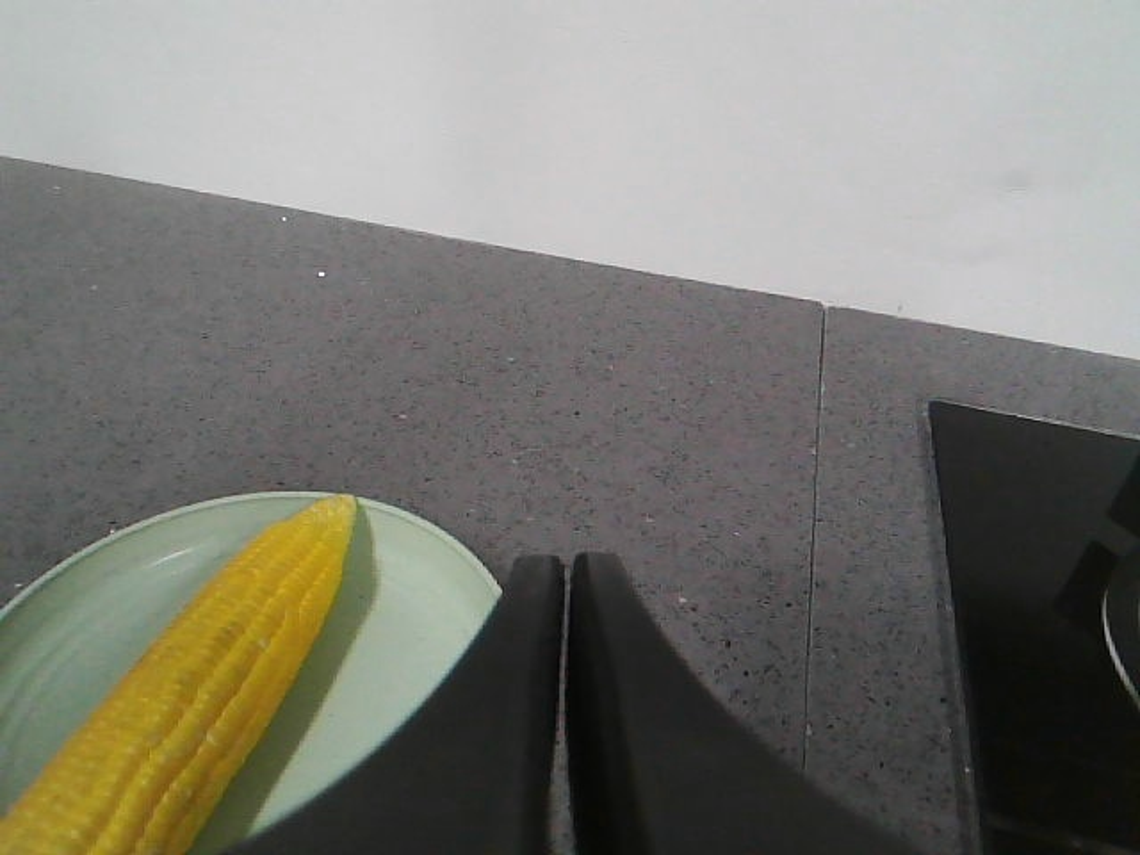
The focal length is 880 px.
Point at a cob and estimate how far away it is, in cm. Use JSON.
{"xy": [136, 782], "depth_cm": 25.3}
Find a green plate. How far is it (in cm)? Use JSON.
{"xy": [417, 595], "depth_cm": 36.6}
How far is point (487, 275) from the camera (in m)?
0.62
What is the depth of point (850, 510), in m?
0.45
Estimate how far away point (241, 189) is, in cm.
68.4
